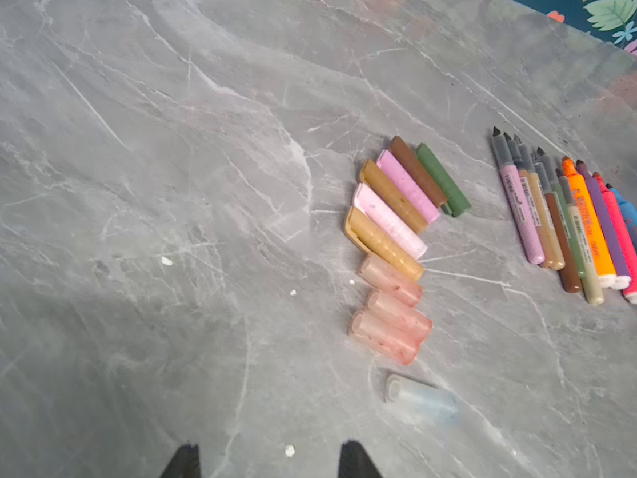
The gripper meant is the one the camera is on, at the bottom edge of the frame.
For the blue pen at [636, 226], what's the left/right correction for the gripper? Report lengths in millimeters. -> 337 mm to the right
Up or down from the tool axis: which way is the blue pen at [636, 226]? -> down
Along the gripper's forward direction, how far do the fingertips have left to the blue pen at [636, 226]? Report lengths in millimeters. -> 255 mm
